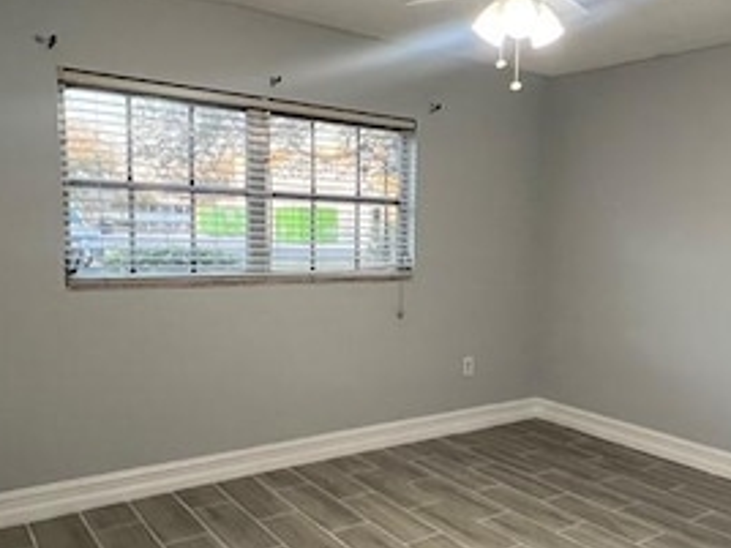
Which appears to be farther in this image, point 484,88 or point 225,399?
point 484,88

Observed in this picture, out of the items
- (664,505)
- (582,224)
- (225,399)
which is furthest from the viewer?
(582,224)

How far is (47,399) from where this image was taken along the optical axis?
3193 millimetres

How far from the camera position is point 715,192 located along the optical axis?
11.3ft

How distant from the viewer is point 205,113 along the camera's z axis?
349 centimetres

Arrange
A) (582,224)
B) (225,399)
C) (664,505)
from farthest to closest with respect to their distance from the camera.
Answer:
1. (582,224)
2. (225,399)
3. (664,505)

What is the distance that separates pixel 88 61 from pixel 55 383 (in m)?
1.38

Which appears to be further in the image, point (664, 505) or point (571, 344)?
point (571, 344)

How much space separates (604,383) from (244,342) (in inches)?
87.3

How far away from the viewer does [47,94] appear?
3.15 m

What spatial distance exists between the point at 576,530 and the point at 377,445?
1462 mm

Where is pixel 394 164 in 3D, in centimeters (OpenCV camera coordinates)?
(22, -63, 405)

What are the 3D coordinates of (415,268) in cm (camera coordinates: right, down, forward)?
(35, -2, 409)

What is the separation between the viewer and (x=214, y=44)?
11.3ft

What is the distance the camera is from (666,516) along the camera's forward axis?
289 cm

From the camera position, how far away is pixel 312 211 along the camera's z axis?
380 centimetres

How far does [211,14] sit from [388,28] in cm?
87

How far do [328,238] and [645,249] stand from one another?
1.86 m

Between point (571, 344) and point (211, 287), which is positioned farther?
point (571, 344)

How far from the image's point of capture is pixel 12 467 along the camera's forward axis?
3129 millimetres

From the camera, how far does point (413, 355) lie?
13.6 feet

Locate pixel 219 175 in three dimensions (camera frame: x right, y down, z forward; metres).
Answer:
(-0.65, -0.47, 3.53)

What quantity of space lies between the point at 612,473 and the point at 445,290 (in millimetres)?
1489
